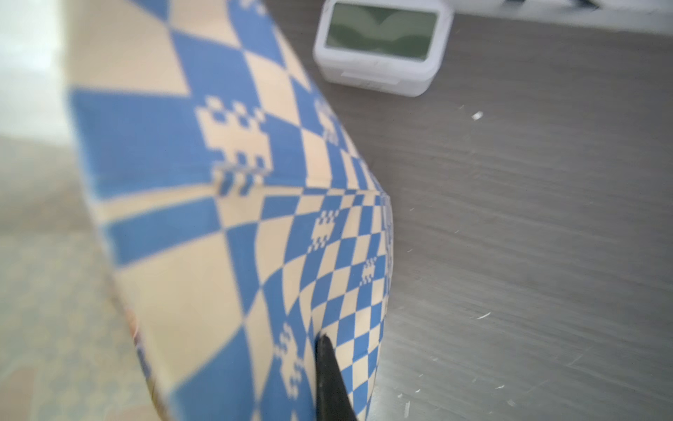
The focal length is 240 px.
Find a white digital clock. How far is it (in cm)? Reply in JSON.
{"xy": [379, 46], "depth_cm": 25.0}
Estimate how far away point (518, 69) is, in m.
0.263
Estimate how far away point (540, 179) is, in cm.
25.4
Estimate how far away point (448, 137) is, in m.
0.276
